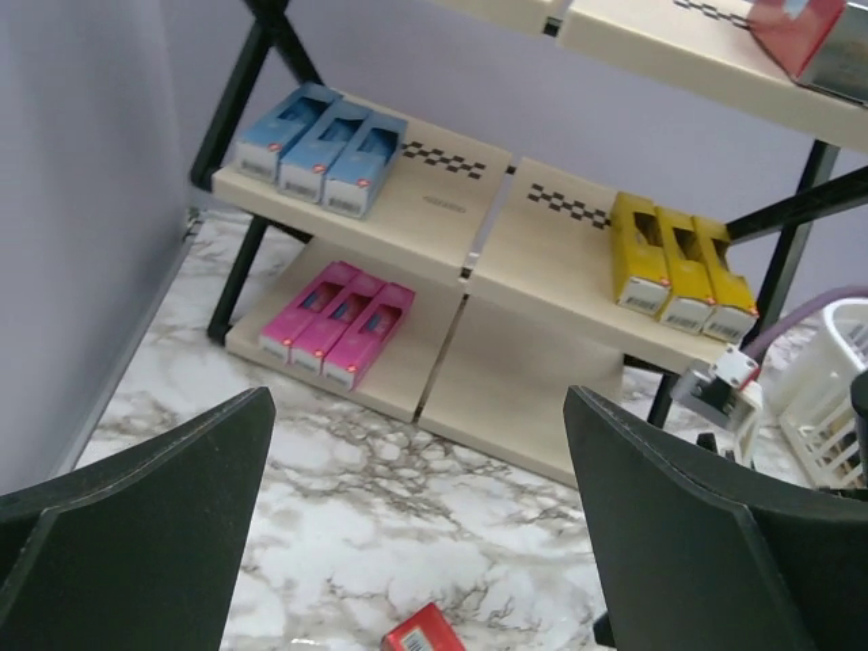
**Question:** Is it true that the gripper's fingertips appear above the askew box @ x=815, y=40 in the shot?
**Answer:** no

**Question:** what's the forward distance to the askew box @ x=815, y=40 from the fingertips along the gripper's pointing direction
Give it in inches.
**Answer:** 8.6 inches

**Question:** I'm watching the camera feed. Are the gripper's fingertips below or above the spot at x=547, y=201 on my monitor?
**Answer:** below

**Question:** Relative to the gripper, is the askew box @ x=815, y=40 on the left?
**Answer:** no

